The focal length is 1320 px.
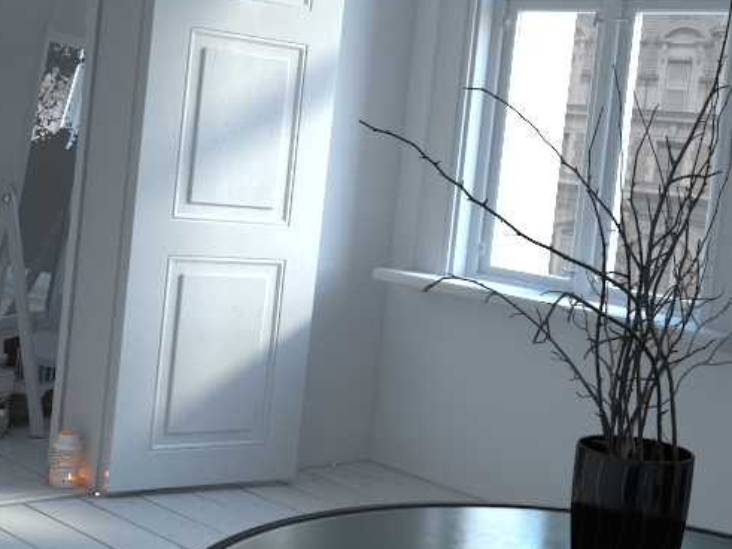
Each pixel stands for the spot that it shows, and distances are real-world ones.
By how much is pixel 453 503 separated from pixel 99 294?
2.03 m

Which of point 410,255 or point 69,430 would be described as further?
point 410,255

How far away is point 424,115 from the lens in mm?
4866

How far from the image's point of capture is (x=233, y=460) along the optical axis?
4.47 meters

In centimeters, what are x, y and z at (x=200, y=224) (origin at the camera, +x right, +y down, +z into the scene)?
(-52, -16, 429)

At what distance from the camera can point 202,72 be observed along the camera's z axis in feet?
13.9

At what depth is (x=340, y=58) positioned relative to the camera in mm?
4699

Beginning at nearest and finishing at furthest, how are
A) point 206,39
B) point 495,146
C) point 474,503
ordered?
point 474,503, point 206,39, point 495,146

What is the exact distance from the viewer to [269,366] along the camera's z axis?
4501 mm

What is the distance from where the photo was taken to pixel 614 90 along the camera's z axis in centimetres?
428

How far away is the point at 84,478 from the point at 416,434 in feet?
3.92

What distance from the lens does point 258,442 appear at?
4518 mm

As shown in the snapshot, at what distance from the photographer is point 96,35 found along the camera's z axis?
4371 mm

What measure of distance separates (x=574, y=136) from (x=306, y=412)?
4.54 ft

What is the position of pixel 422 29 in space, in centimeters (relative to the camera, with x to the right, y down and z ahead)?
(21, -91, 488)

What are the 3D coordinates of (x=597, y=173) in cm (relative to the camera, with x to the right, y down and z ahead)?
(76, -33, 430)

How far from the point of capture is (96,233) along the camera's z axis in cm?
433

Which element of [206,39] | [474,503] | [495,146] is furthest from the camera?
[495,146]

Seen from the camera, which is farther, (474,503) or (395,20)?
(395,20)

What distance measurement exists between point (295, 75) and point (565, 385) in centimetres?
136

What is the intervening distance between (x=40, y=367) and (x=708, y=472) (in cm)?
254

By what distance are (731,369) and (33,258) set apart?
2734 mm

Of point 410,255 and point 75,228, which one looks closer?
point 75,228
